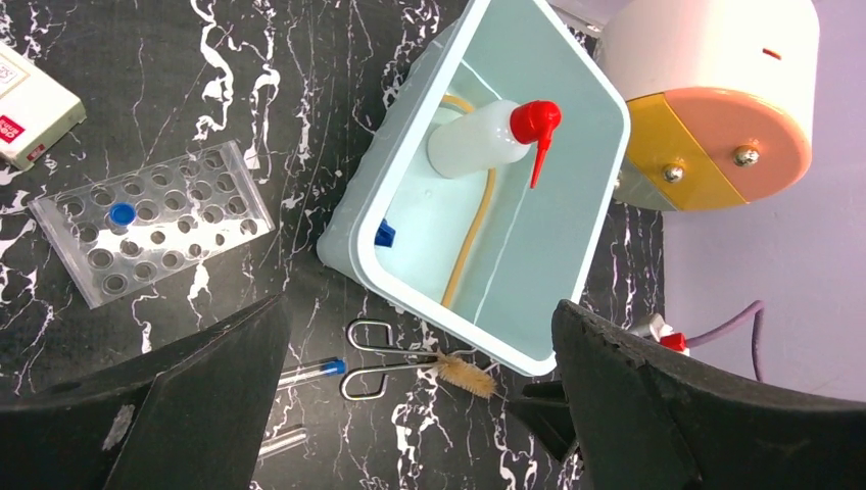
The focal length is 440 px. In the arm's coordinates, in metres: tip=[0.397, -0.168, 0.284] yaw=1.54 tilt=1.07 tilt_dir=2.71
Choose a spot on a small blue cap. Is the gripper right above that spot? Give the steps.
Small blue cap: pixel (122, 213)
Spot straight below the gripper: (234, 286)
Error right in the image ≈ -0.081 m
Error up in the image ≈ 0.045 m
Image right, in the arm's axes = (cos(yaw), sin(yaw)) = (cos(1.54), sin(1.54)) = (0.031, 1.000)
Image up, in the arm's axes = (-sin(yaw), cos(yaw)) = (-1.000, 0.031)
Move = error right × image right + error up × image up = -0.081 × (0.031, 1.000) + 0.045 × (-1.000, 0.031) = (-0.048, -0.080) m
New position = tip + move = (0.397, -0.168) + (-0.048, -0.080) = (0.349, -0.248) m
Distance to move = √((-0.048)² + (-0.080)²) = 0.093 m
Lined up (within 0.02 m)? 0.093 ≥ 0.02, so no
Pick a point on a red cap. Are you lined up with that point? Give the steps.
Red cap: pixel (536, 117)
Spot straight below the gripper: (234, 286)
Error right in the image ≈ 0.200 m
Error up in the image ≈ 0.143 m
Image right, in the arm's axes = (cos(yaw), sin(yaw)) = (cos(1.54), sin(1.54)) = (0.031, 1.000)
Image up, in the arm's axes = (-sin(yaw), cos(yaw)) = (-1.000, 0.031)
Move = error right × image right + error up × image up = 0.200 × (0.031, 1.000) + 0.143 × (-1.000, 0.031) = (-0.137, 0.204) m
New position = tip + move = (0.397, -0.168) + (-0.137, 0.204) = (0.260, 0.036) m
Distance to move = √((-0.137)² + 0.204²) = 0.246 m
Lined up (within 0.02 m)? 0.246 ≥ 0.02, so no
